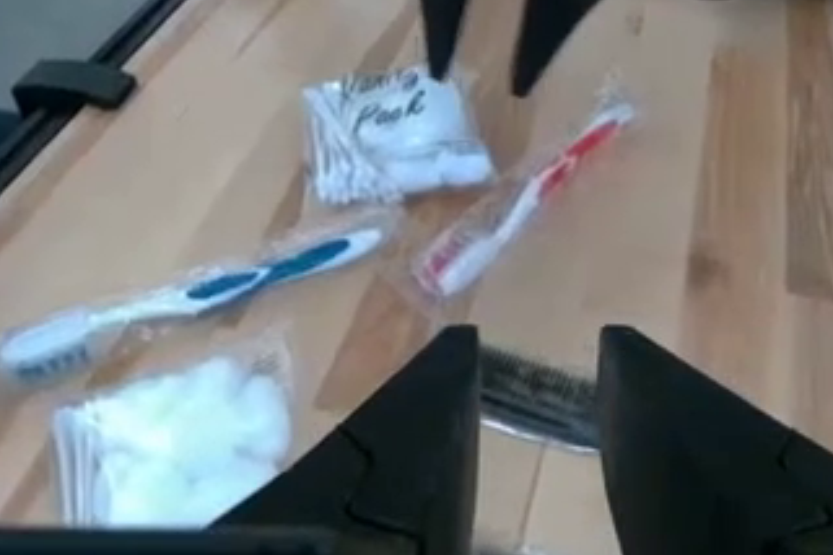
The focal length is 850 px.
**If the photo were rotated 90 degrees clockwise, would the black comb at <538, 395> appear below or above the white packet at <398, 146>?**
Below.

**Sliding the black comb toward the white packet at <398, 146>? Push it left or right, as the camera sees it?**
Left.

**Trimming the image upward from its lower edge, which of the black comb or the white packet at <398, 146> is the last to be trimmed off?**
The white packet.

